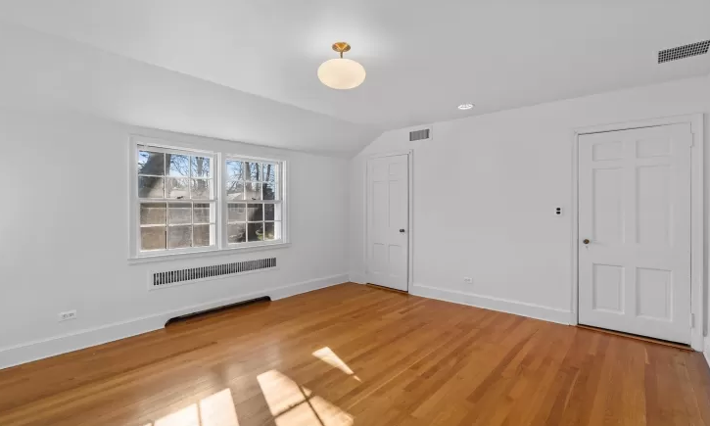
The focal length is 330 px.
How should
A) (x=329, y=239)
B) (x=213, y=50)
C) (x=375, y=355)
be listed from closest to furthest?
1. (x=213, y=50)
2. (x=375, y=355)
3. (x=329, y=239)

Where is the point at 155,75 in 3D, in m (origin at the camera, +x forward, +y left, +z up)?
(3.10, 1.84, 1.27)

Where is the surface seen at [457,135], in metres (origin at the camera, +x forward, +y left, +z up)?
(4.80, -1.48, 1.11)

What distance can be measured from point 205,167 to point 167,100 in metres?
1.18

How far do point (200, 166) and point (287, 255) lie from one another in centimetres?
184

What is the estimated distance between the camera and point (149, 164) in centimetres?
395

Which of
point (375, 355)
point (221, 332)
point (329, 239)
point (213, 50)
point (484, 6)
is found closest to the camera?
point (484, 6)

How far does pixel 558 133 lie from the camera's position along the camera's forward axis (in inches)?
156

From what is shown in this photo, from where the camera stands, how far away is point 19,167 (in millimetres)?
3009

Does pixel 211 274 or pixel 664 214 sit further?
pixel 211 274

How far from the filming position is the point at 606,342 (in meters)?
3.42

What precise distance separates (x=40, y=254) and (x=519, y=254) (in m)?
5.17

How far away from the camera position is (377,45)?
255 cm

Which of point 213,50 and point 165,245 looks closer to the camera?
point 213,50

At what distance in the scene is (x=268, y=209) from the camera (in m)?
5.27

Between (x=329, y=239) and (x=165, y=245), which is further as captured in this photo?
(x=329, y=239)

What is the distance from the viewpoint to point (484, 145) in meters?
4.56

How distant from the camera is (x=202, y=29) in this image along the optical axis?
2303 millimetres

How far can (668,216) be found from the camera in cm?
337

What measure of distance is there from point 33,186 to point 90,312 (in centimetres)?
133

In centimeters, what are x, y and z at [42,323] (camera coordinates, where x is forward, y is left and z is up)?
(314, 290, -103)

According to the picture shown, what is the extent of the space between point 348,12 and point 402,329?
3175 millimetres

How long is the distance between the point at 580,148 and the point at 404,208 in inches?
98.0
